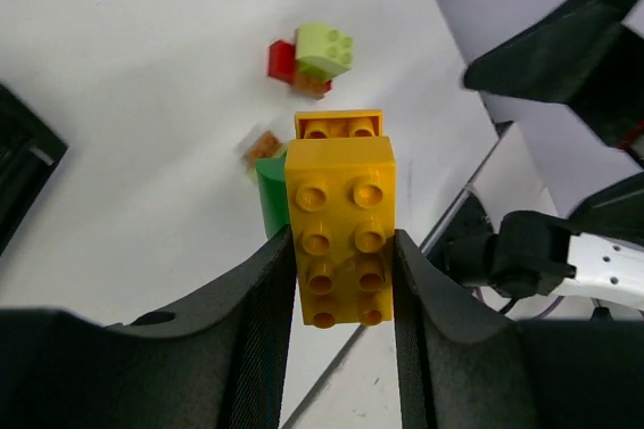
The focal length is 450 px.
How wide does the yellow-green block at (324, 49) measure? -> Looks like 51 millimeters.
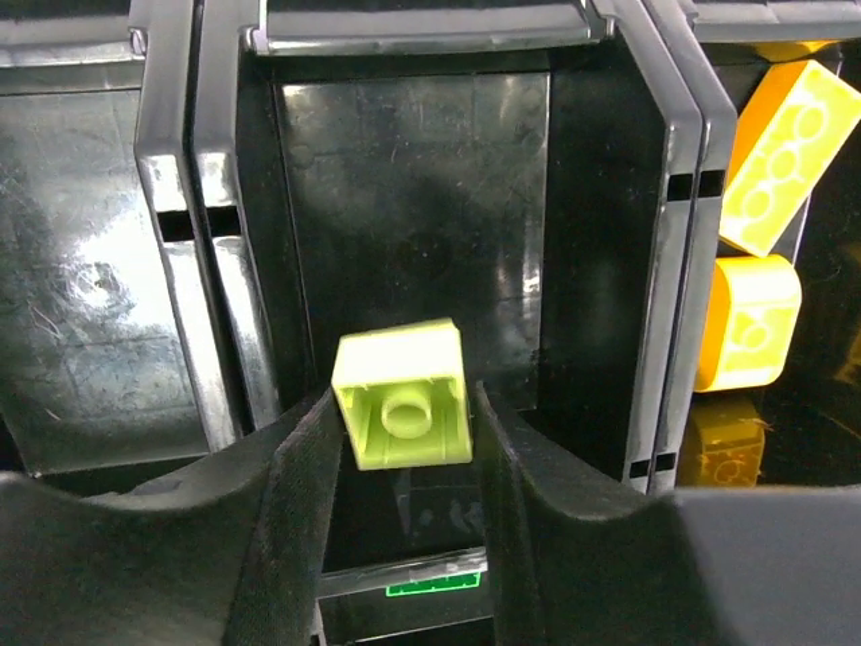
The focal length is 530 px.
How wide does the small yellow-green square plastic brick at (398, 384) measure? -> Looks like 32 millimeters.
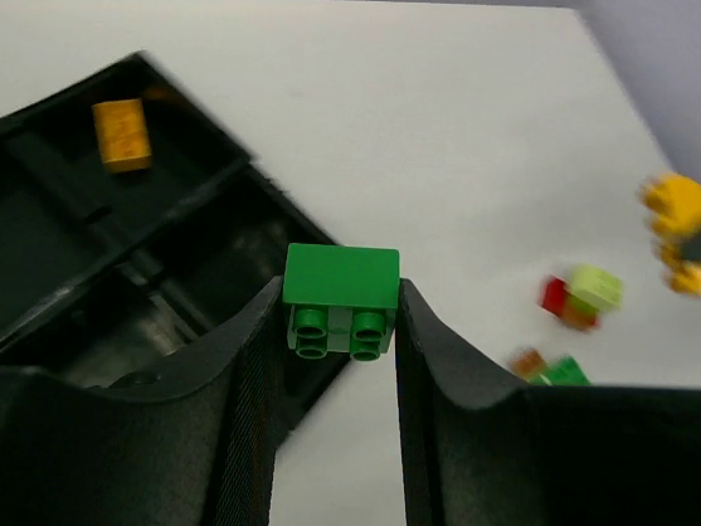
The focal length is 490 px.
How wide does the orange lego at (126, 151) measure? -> Looks like 40 millimeters.
